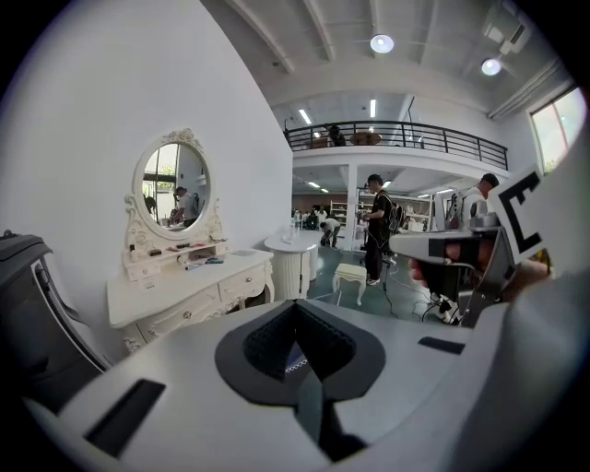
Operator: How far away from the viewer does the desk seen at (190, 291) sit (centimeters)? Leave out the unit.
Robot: 47.2
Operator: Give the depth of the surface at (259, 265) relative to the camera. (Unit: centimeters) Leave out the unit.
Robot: 87.5
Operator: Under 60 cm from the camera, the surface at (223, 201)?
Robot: No.
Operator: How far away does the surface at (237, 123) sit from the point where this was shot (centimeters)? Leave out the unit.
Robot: 98.8
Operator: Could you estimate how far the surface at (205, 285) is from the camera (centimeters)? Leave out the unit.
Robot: 54.1
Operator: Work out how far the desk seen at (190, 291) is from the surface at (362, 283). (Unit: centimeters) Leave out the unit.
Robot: 156.4
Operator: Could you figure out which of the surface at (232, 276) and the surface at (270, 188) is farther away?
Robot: surface at (270, 188)
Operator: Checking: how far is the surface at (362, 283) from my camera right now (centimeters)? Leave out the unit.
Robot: 142.3
